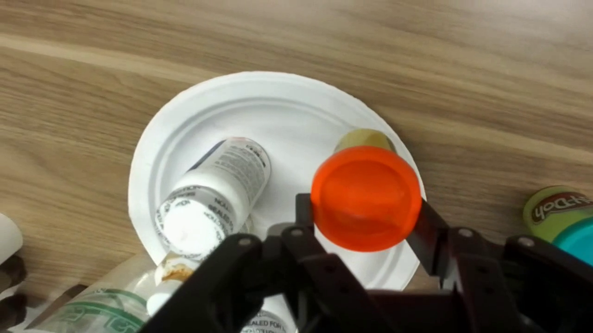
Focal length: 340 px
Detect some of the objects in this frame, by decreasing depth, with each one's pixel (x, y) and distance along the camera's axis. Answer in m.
- white paper plate: [299, 121]; 0.229 m
- white cylindrical object: [175, 269]; 0.201 m
- white bottle: [215, 197]; 0.179 m

